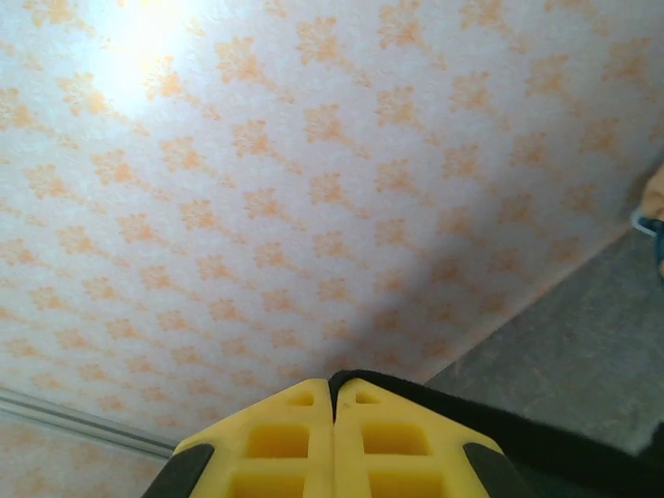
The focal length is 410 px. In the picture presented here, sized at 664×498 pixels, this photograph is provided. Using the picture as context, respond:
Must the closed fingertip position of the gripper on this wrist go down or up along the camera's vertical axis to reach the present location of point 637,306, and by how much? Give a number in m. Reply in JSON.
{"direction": "down", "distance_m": 0.048}

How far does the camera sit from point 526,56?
0.472m

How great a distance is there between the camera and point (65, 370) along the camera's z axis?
74.2 cm

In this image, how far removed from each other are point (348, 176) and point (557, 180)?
0.298 m

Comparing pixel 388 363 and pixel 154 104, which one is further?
pixel 388 363

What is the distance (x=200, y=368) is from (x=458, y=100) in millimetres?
637

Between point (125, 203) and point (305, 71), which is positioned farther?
point (125, 203)

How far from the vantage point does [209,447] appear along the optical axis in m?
0.063

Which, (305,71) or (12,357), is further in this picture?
(12,357)

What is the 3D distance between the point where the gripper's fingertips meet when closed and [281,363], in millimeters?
708

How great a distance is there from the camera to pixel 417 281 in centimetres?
66.6

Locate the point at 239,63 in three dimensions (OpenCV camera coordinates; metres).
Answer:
(-0.110, -0.207, 0.459)

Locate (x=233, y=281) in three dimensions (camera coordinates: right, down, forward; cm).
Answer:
(-16.3, 5.7, 64.5)

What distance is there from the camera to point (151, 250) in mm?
601

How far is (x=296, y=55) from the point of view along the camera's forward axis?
0.457 m

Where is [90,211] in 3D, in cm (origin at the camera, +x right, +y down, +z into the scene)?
(-33.9, -4.8, 55.6)

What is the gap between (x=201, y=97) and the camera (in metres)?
0.477

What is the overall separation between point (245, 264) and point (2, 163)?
0.333m

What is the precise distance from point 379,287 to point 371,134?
0.859 feet

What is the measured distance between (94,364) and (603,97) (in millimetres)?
909

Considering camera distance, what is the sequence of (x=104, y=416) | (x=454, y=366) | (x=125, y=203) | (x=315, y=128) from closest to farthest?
(x=315, y=128) < (x=125, y=203) < (x=454, y=366) < (x=104, y=416)

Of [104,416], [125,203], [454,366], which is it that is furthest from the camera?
[104,416]

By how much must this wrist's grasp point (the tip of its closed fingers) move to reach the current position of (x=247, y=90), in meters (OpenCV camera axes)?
(-0.105, -0.217, 0.383)

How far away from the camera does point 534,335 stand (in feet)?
2.135

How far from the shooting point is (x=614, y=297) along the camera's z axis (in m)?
0.577

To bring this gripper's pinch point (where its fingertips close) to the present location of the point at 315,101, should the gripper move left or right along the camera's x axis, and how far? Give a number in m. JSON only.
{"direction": "left", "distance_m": 0.025}

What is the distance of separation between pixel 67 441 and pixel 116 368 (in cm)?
20.2
